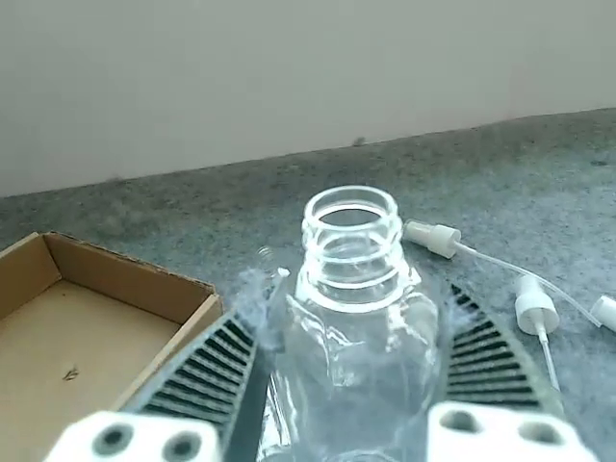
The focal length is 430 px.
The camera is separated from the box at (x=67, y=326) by twenty-nine centimetres.
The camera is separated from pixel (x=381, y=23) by forty-five centimetres.
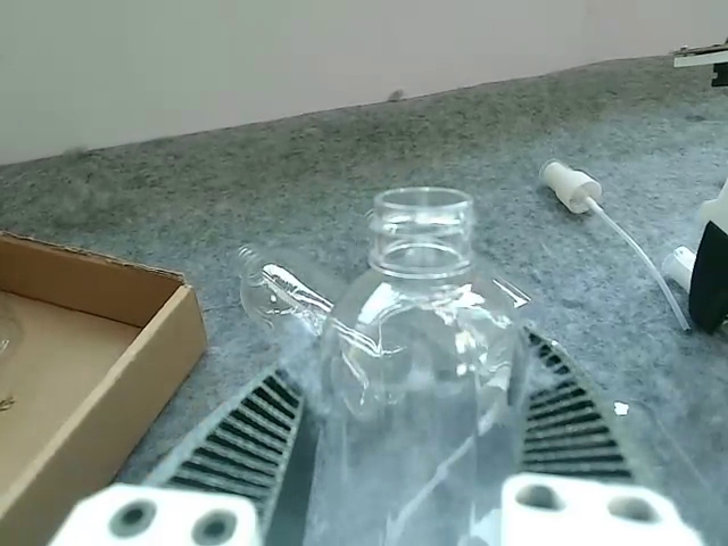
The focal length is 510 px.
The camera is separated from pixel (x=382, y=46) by forty-six centimetres.
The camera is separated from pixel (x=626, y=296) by thirty centimetres.
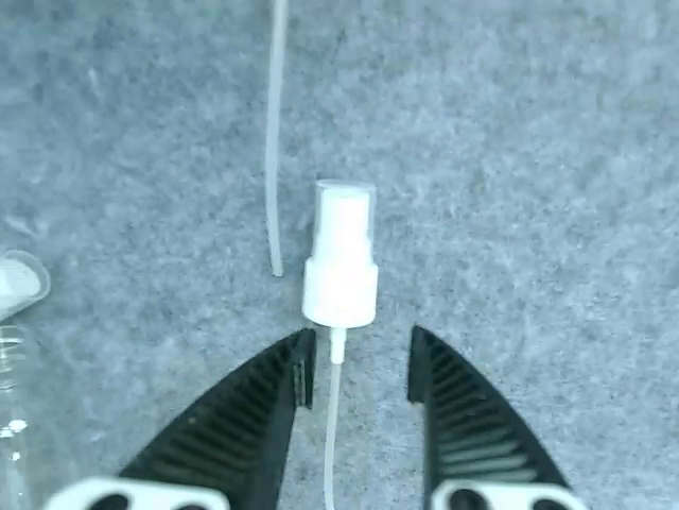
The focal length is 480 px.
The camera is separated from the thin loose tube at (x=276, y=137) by fifteen centimetres.
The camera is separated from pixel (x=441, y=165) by fifteen centimetres.
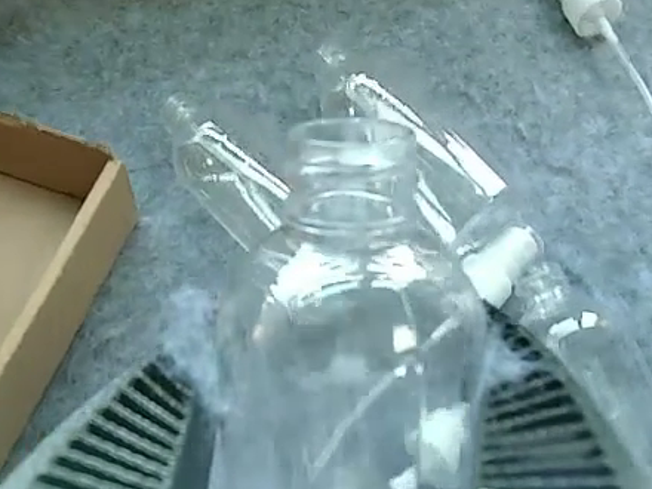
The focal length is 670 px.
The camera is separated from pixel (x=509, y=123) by thirty-four centimetres.
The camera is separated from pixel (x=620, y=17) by thirty-nine centimetres.
